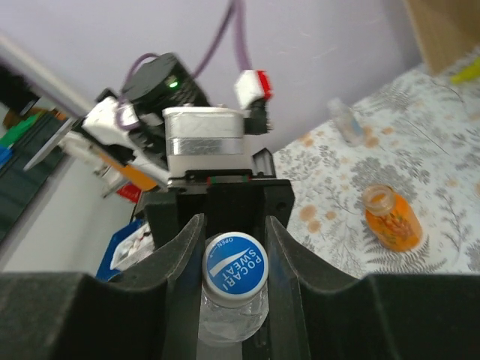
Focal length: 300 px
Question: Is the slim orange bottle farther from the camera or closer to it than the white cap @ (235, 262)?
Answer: farther

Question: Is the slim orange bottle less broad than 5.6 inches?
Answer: yes

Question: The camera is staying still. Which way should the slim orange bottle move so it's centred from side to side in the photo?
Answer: left

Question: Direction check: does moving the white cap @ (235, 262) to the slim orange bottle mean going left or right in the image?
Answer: right

